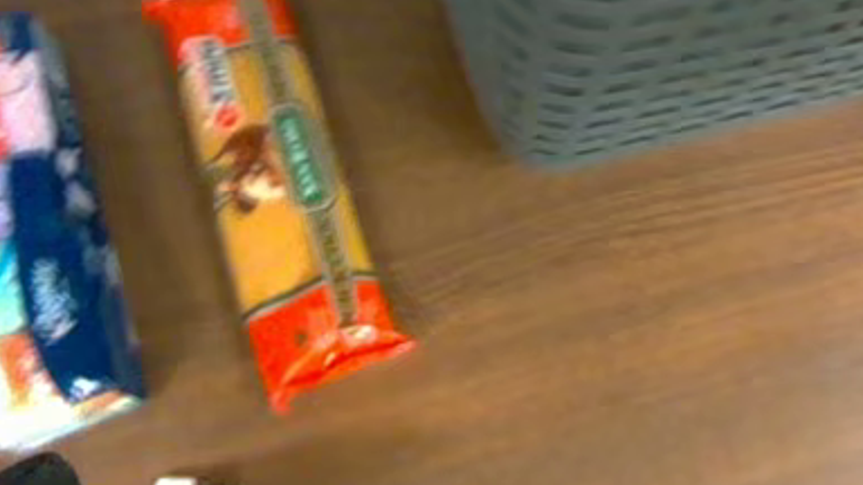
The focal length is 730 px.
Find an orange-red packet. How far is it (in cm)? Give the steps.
Location: (300, 261)
Opposite edges: (214, 204), (335, 164)
Span in pixels = √((335 - 214)² + (204 - 164)²) = 127 px
Real span ≈ 7.8 cm
Depth = focal length × real span / span in pixels = 730 × 7.8 / 127 = 44.8 cm
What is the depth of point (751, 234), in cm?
52.4
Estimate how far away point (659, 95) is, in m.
0.412
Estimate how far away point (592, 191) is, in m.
0.519
